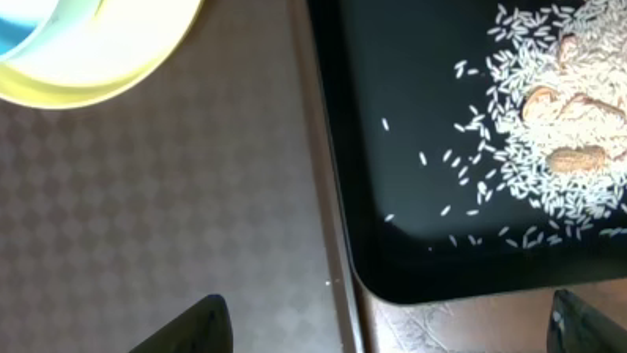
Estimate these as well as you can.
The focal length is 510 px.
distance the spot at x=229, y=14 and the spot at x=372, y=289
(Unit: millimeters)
170 millimeters.
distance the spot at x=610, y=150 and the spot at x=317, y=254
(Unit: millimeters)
168 millimeters.
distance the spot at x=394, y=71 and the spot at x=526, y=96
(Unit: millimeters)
72 millimeters.
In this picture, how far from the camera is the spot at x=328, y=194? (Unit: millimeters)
287 millimeters.
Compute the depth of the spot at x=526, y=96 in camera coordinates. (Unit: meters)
0.26 meters.
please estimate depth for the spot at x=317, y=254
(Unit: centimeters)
29 centimeters.
